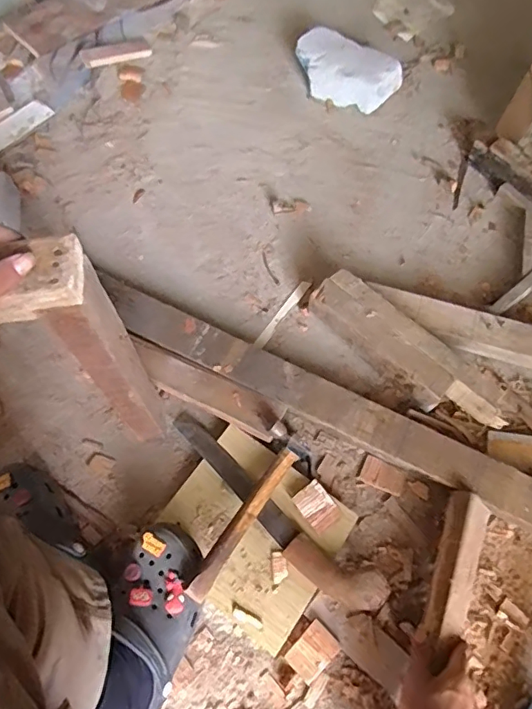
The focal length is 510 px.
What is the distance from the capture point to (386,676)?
0.635 metres

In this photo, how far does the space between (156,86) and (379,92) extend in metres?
0.459

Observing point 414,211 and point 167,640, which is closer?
point 167,640

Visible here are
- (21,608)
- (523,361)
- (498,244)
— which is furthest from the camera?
(498,244)

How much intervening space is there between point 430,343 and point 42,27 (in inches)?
39.73

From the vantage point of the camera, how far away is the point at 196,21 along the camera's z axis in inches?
45.62

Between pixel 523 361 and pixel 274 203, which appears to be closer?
pixel 523 361

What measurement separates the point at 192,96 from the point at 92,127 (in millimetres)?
217

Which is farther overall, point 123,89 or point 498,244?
point 123,89

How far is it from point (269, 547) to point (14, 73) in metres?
1.057

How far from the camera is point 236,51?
1.130 m

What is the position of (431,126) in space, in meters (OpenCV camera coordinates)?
(0.334, -0.462, 1.033)

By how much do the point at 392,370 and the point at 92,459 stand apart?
1.524 feet

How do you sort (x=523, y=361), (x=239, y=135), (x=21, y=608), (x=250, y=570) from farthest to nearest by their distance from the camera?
(x=239, y=135) > (x=523, y=361) > (x=250, y=570) > (x=21, y=608)

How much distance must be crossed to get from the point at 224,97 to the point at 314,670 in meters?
1.043

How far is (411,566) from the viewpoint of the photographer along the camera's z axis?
68.5 cm

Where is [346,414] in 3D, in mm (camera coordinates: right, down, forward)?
(115, 86, 732)

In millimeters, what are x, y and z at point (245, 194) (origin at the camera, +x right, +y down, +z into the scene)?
(-39, -301, 961)

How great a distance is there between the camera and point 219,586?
66.0 centimetres

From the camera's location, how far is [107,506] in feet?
2.377

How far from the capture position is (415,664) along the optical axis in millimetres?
551

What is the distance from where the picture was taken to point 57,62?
1.053 metres

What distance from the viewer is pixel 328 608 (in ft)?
2.159
